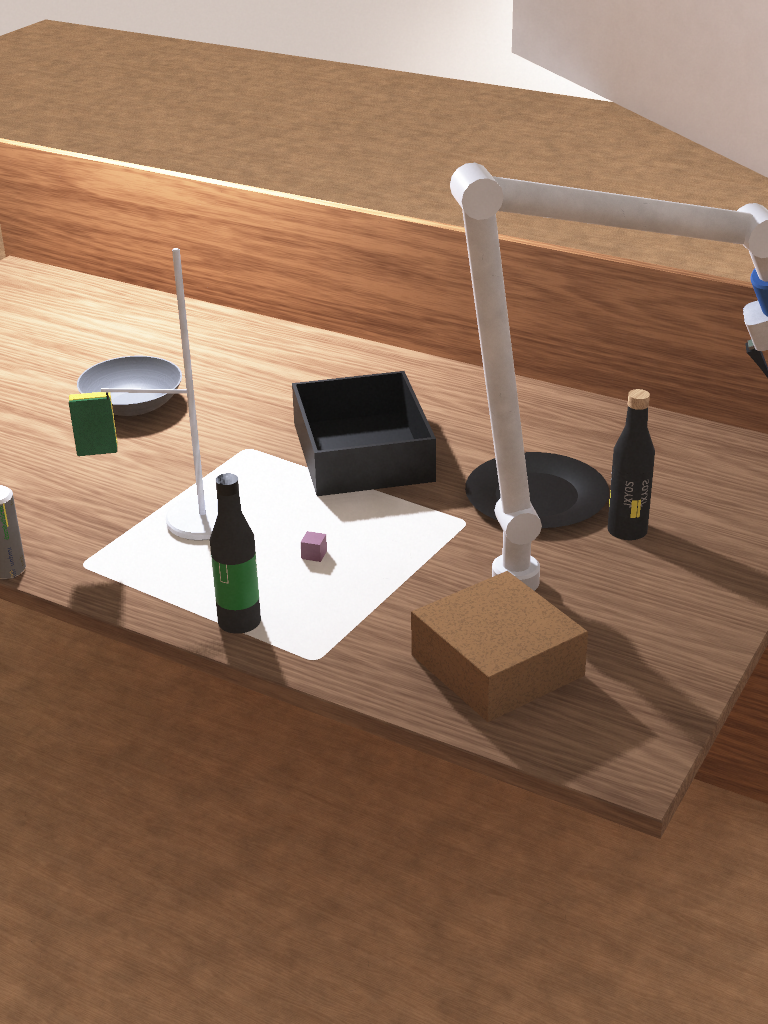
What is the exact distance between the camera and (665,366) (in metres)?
2.50

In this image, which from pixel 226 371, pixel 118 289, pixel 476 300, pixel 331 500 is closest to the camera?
pixel 476 300

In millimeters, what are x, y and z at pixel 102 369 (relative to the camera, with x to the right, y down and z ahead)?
(-499, -253, 2619)

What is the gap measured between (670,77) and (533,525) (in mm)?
4544

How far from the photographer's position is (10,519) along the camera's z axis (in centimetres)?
210.1

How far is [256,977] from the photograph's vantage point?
2.52 metres

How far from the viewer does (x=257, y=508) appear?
229.7cm

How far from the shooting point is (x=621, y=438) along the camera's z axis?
7.014 feet

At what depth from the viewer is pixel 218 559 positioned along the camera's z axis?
1.97m

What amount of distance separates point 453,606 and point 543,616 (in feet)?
0.39

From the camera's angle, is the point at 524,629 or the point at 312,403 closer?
the point at 524,629

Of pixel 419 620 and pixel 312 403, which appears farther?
pixel 312 403

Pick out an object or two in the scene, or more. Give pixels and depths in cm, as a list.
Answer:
- bin (360, 424): 250.7 cm
- plate (551, 488): 232.3 cm

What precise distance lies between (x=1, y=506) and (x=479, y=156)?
166.34 inches

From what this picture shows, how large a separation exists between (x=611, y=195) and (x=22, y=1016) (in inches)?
65.00

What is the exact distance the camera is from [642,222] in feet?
5.95

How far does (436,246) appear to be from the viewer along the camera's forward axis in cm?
260.7

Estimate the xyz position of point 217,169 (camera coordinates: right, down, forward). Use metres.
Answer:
(-0.663, -1.363, 5.879)
